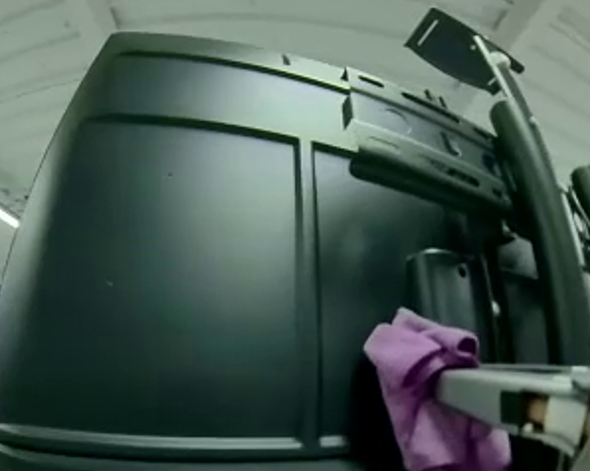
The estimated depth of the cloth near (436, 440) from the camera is 15.5 centimeters.
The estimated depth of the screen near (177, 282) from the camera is 23.8 centimeters.
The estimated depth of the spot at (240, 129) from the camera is 34.1 centimeters.
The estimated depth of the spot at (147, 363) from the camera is 19.8 centimeters.
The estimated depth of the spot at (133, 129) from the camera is 30.4 centimeters.
